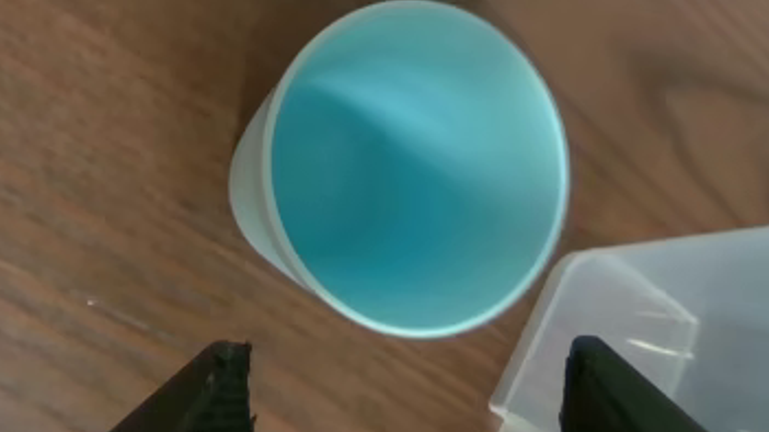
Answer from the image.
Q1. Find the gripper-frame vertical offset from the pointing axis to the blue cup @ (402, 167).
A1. 4.6cm down

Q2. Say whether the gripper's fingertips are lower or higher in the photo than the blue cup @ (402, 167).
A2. lower

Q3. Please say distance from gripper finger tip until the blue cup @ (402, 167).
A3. 14.5cm

